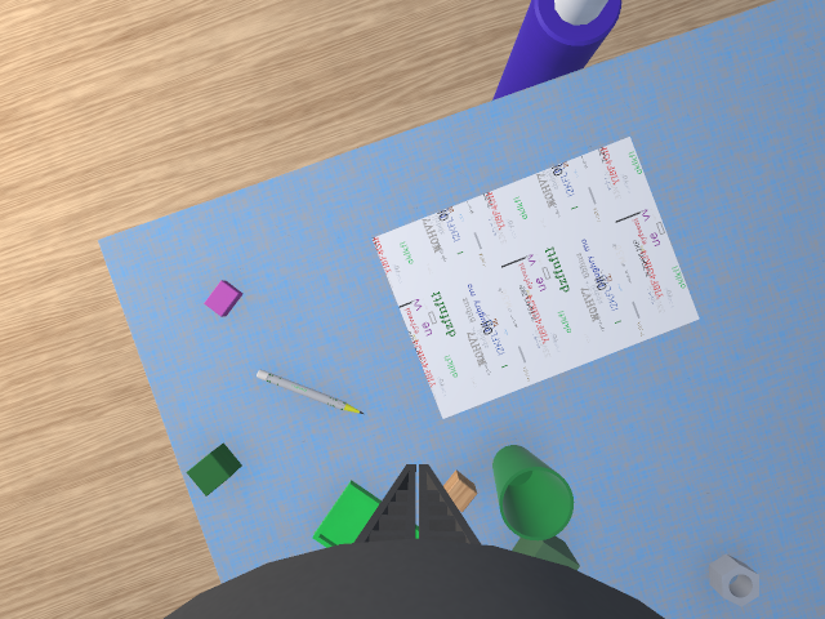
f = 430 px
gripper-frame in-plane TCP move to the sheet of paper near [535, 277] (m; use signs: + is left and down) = (-0.127, -0.088)
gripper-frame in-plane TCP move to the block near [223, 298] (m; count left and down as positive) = (0.204, -0.066)
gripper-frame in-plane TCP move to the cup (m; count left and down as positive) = (-0.117, 0.135)
